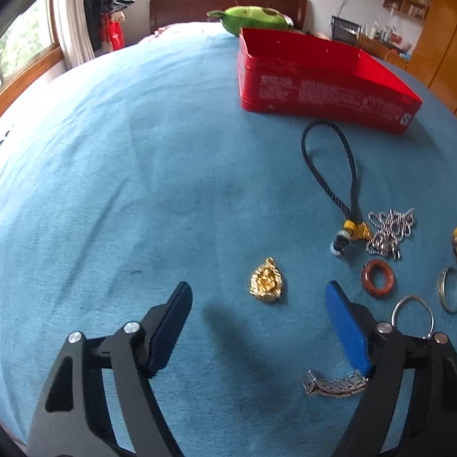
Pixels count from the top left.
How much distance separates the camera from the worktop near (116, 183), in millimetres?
Close to 158 millimetres.
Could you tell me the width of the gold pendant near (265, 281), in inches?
0.8 inches wide.
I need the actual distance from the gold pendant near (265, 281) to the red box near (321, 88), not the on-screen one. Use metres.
I get 0.209 metres.
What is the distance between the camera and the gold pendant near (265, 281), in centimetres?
The depth is 13.5 centimetres.
